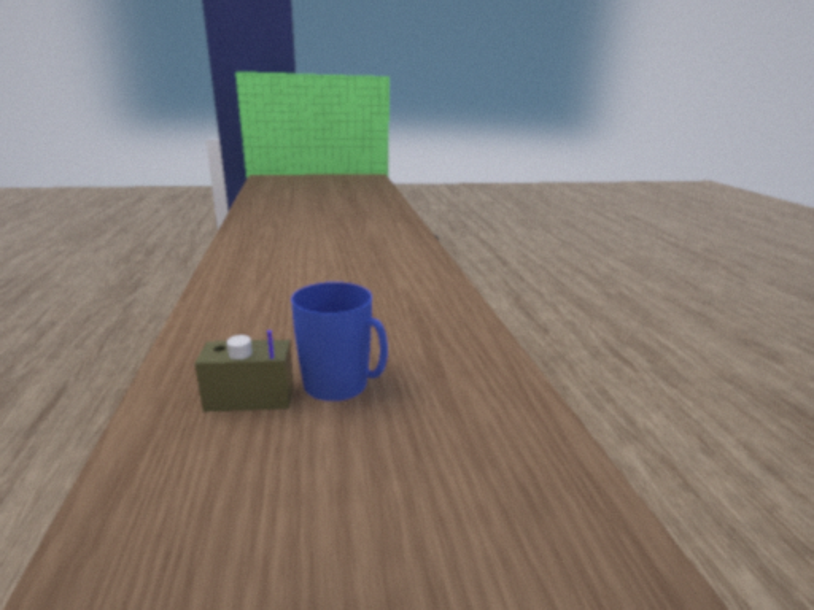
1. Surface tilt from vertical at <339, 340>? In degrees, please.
2
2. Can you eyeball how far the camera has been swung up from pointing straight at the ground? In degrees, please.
66
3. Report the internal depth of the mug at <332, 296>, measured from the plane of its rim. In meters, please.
0.114
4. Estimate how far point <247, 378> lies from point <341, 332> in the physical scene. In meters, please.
0.121
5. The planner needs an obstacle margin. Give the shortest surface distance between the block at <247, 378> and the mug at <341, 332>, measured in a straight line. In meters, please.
0.007
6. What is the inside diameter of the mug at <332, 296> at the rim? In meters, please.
0.092
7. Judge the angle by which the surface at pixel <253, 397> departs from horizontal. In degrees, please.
90
